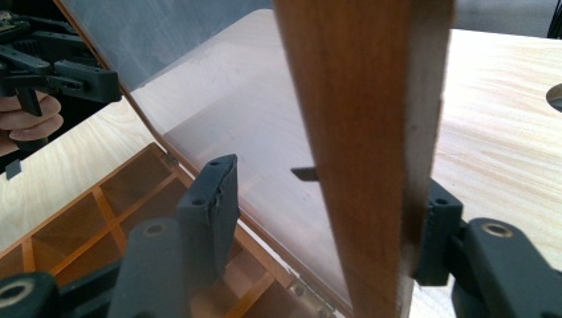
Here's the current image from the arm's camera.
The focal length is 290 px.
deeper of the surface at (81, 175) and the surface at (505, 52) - the surface at (81, 175)
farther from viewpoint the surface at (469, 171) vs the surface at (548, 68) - the surface at (548, 68)
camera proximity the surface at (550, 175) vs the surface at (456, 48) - the surface at (550, 175)
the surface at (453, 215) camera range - 3.0 inches
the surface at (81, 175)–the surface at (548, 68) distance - 21.3 inches
